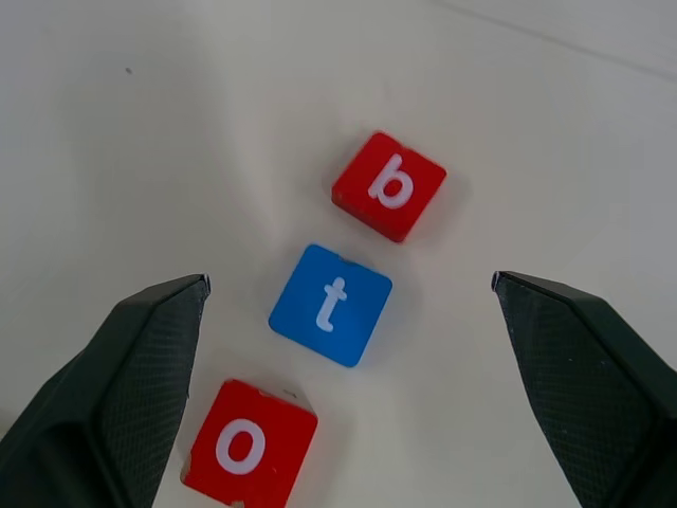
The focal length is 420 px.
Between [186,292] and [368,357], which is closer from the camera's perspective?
[186,292]

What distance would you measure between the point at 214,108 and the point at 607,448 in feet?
0.580

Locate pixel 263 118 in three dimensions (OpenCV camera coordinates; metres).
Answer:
(-0.029, -0.058, 0.178)

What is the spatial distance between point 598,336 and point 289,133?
0.138 m

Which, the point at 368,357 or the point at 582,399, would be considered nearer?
the point at 582,399

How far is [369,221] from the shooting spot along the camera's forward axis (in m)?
0.153

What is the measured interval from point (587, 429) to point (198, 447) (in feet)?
0.323

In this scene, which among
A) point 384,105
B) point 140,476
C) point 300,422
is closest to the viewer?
point 140,476

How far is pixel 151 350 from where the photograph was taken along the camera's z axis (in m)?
0.071

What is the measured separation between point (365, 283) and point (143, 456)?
84mm

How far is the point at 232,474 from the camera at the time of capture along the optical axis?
0.380ft

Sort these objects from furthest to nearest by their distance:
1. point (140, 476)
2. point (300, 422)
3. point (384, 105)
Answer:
point (384, 105)
point (300, 422)
point (140, 476)

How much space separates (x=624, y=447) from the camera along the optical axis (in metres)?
0.061

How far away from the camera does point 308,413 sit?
126 mm

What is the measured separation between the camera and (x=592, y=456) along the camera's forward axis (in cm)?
6.7

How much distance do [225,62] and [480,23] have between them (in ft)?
0.391

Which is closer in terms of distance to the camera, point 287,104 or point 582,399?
point 582,399

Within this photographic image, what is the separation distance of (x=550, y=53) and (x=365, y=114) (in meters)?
0.091

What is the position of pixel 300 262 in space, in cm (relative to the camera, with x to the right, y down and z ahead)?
(-1.1, 0.3, 13.8)

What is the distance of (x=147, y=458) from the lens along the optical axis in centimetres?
6.9

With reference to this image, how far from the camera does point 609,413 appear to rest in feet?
0.208

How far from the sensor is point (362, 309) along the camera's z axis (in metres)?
0.134

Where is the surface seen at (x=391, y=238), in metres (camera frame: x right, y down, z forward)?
(0.022, -0.006, 0.153)
